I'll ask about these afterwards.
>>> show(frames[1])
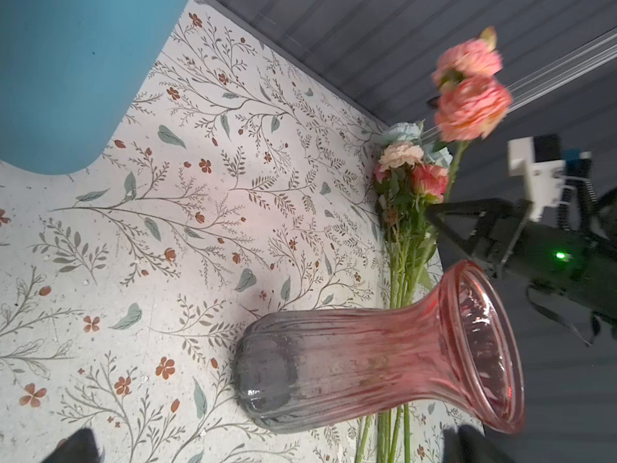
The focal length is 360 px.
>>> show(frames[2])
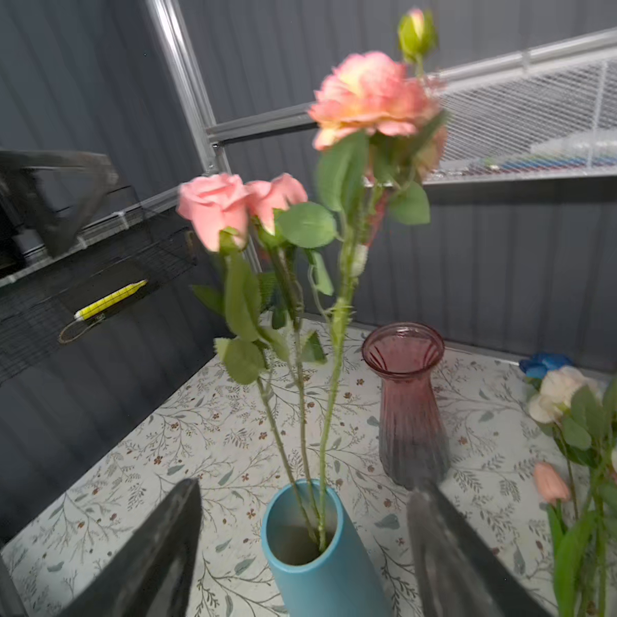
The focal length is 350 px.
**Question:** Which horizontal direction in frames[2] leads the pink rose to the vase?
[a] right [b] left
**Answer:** a

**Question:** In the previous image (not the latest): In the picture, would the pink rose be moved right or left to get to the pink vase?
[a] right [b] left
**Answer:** b

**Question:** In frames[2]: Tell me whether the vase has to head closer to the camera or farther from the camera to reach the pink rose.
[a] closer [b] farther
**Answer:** a

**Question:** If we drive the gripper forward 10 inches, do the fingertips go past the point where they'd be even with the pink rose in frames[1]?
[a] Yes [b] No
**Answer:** b

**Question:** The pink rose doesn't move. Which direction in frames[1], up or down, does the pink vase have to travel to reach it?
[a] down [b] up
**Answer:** b

